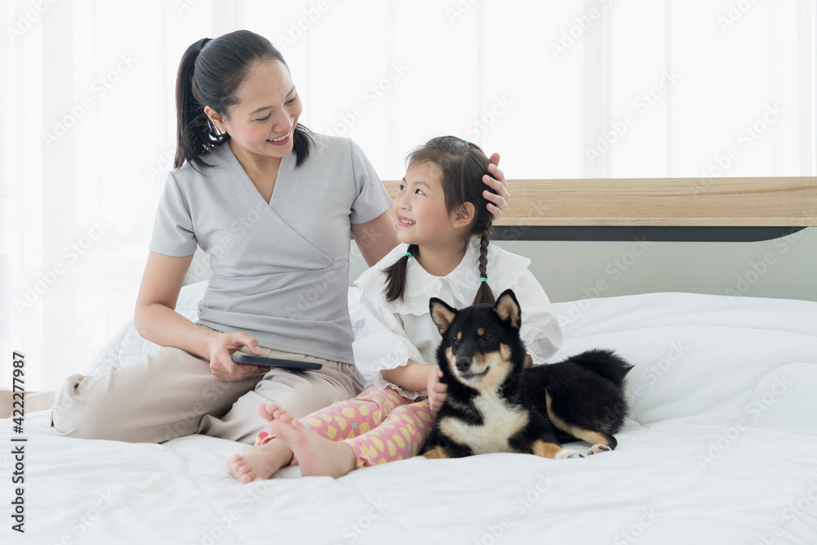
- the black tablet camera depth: 150 centimetres.
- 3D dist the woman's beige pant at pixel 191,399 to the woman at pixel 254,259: 31 centimetres.
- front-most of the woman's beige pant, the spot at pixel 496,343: The spot at pixel 496,343.
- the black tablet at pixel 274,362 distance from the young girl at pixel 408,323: 28 centimetres.
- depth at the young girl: 160 centimetres.
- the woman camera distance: 167 centimetres.
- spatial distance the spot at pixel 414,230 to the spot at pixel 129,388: 61 centimetres.
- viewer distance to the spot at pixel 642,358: 159 centimetres.
